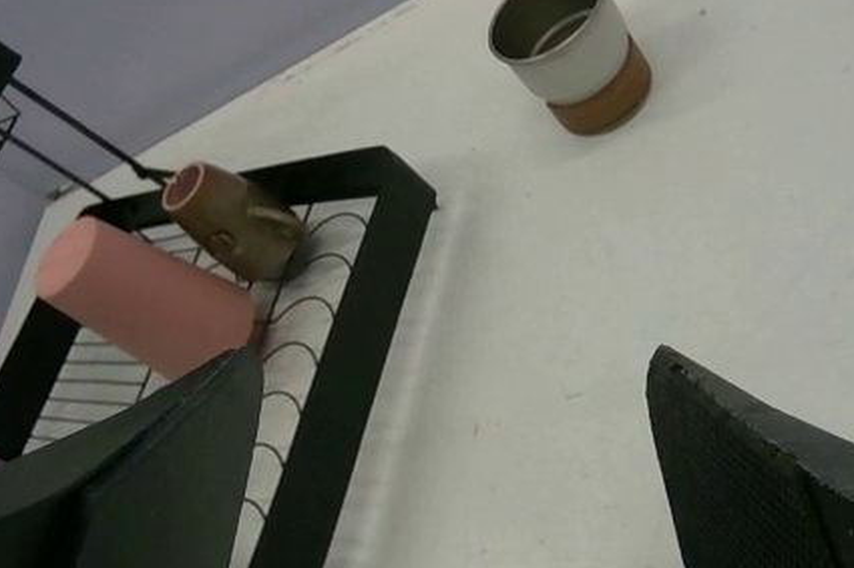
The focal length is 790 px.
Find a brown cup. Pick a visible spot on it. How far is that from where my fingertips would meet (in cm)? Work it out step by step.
Where the fingertips would meet: at (448, 354), depth ≈ 14.9 cm
Brown cup: at (228, 215), depth ≈ 55.4 cm
Forward = object depth - fingertip depth = 55.4 - 14.9 = 40.5 cm
Right of the fingertips ≈ -15.8 cm
Down from the fingertips ≈ -4.8 cm
Total distance = √(forward² + right² + down²) = √(40.5² + (-15.8)² + (-4.8)²) = 43.7 cm
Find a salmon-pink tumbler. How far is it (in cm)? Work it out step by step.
Position in the image: (161, 308)
Edges: (121, 348), (168, 255)
Size in pixels = √((168 - 121)² + (348 - 255)²) = 104 px
Physical size ≈ 6.8 cm
Distance from the camera = focal length × physical size / size in pixels = 790 × 6.8 / 104 = 51.7 cm
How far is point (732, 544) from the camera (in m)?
0.103
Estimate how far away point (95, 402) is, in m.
0.660
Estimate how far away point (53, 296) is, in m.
0.489
